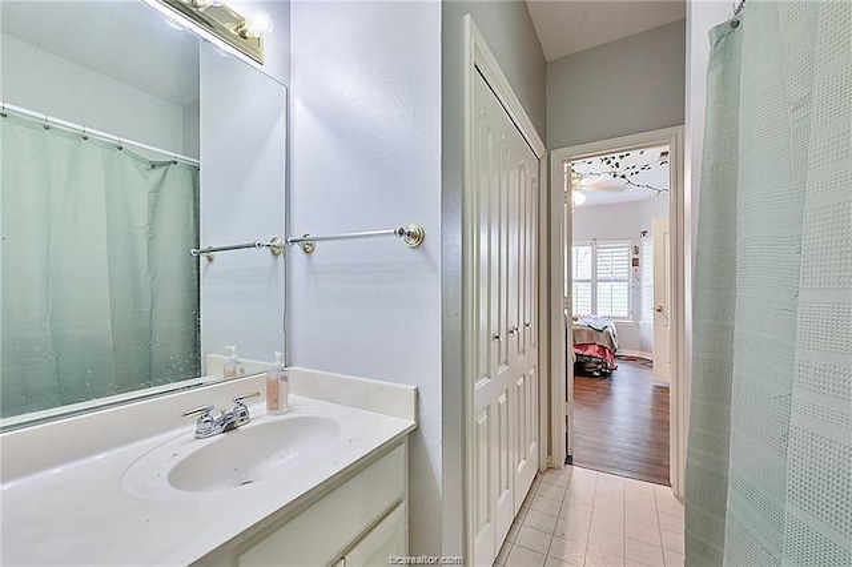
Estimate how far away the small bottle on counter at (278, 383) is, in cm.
115.9
